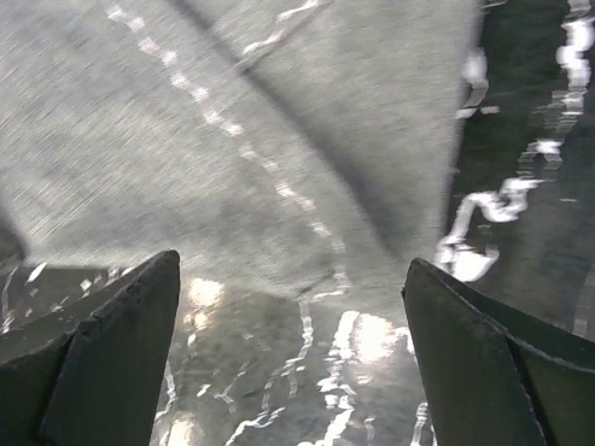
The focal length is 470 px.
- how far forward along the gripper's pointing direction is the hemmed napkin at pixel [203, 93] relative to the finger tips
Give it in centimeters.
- 10.1 cm
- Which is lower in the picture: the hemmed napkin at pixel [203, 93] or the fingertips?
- the fingertips
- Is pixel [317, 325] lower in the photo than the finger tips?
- yes
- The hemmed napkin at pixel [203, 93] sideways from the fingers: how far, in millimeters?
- left: 39 mm
